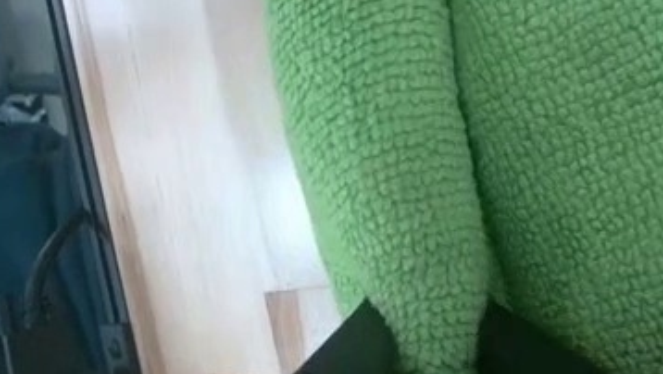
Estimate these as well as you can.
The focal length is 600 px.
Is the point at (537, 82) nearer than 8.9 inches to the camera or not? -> yes
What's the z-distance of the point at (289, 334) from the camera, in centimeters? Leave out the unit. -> 14.9
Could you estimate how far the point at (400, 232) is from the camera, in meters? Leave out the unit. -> 0.092
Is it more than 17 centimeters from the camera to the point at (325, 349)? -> no
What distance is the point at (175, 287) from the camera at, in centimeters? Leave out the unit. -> 18.7
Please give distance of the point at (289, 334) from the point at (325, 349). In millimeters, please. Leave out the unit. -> 70
